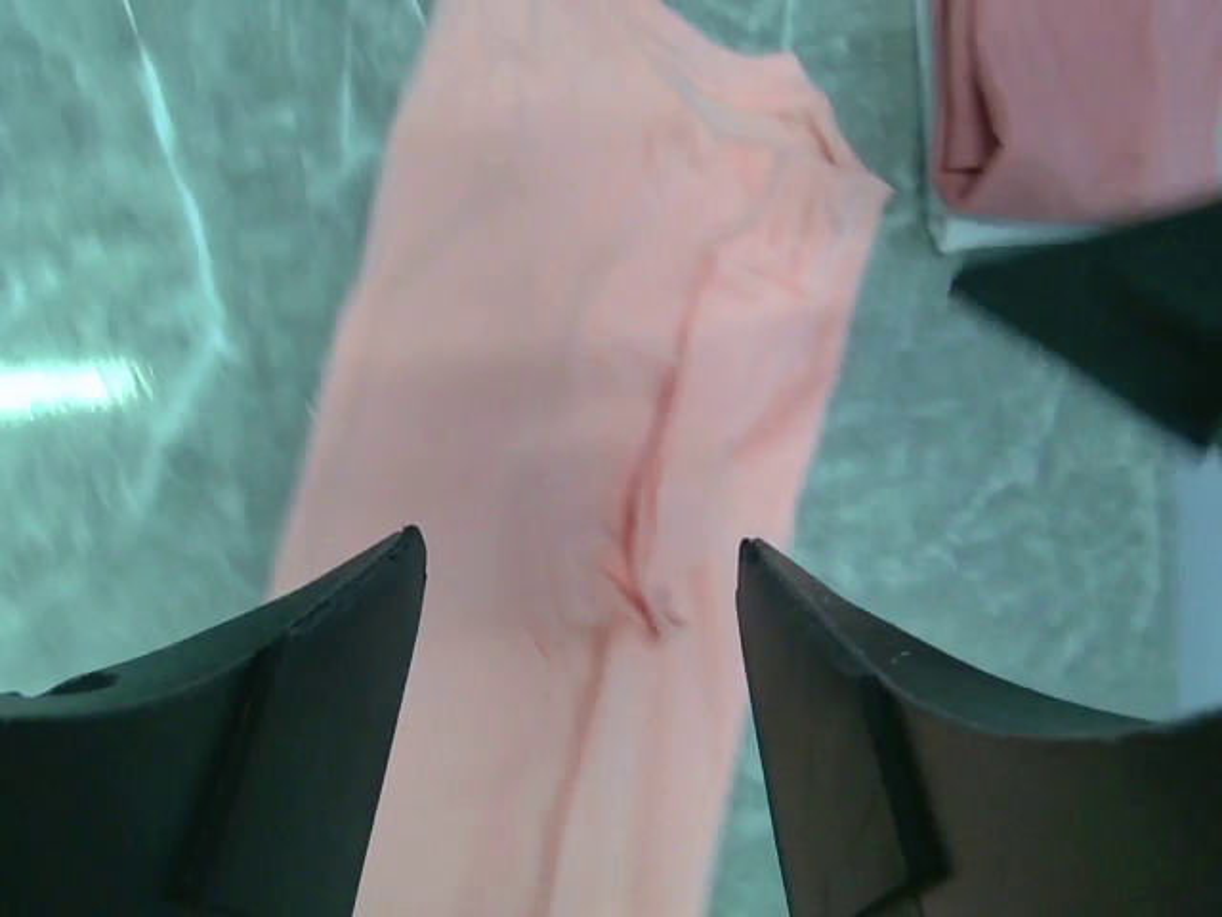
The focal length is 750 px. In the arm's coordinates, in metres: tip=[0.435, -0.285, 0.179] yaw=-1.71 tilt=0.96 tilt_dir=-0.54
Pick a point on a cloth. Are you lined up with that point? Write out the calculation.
Cloth: pixel (592, 329)
Spot straight below the gripper: (391, 497)
Error right in the picture ≈ 0.086 m
Error up in the picture ≈ 0.072 m
Picture right, in the arm's axes = (cos(yaw), sin(yaw)) = (cos(-1.71), sin(-1.71)) = (-0.139, -0.990)
Picture up, in the arm's axes = (-sin(yaw), cos(yaw)) = (0.990, -0.139)
Move = error right · picture right + error up · picture up = 0.086 · (-0.139, -0.990) + 0.072 · (0.990, -0.139) = (0.059, -0.095) m
Target = tip + move = (0.435, -0.285) + (0.059, -0.095) = (0.494, -0.380) m
Length of the move = √(0.059² + (-0.095)²) = 0.112 m
Lined up (within 0.02 m)? 0.112 ≥ 0.02, so no
